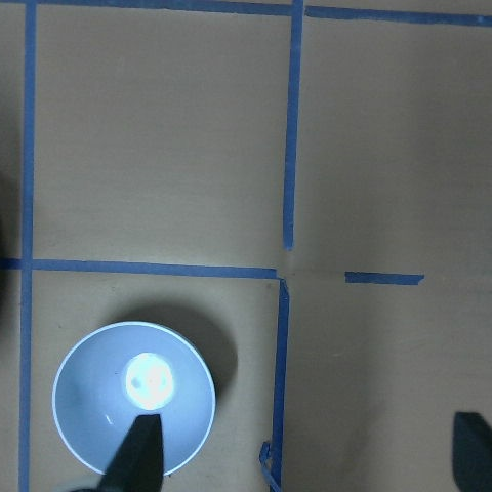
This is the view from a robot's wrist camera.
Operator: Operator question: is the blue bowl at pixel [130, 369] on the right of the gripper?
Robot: no
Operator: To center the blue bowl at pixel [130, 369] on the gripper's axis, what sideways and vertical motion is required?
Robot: left by 147 millimetres, down by 87 millimetres
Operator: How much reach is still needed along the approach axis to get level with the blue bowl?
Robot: 280 millimetres
